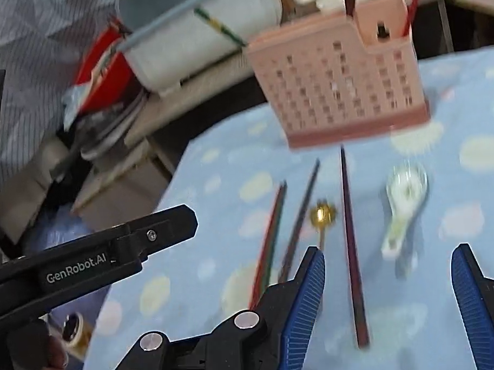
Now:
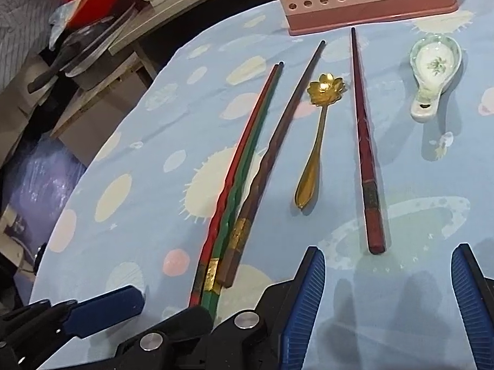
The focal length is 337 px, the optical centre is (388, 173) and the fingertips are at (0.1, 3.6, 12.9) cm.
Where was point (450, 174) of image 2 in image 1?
[414, 290]
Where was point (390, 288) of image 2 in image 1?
out of view
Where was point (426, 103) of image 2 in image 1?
[394, 238]
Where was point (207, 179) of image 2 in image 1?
[237, 289]
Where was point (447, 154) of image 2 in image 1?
[413, 273]
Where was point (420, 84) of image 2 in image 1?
[393, 214]
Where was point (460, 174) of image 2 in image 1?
[422, 289]
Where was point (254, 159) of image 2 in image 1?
[272, 274]
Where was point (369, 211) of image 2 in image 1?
[357, 319]
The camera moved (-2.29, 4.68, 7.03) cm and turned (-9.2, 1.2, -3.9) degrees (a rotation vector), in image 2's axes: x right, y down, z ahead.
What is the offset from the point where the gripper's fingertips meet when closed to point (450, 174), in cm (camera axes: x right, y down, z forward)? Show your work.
In image 1: (414, 290)
Lens distortion: too large to triangulate
Estimated depth: about 17.4 cm
Right of the camera = (x - centre x) * depth / focal length = (450 - 388) * 17.4 / 337 = 3.2 cm
Down from the camera = (y - centre y) * depth / focal length = (174 - 173) * 17.4 / 337 = 0.1 cm
From the fingertips = (right, down, depth) - fingertips = (3.2, 0.1, 17.4) - (0.1, 3.6, 12.9) = (3.1, -3.5, 4.5) cm
Between the fingers? no
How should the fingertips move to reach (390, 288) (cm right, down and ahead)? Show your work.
In image 1: out of view, so can't triangulate
Estimated depth: about 14.0 cm
Right of the camera: about 0.1 cm
Down from the camera: about 5.0 cm
From the fingertips = (right, down, depth) - fingertips = (0.1, 5.0, 14.0) - (0.1, 3.6, 12.9) = (0.0, 1.4, 1.1) cm
Between the fingers? maybe
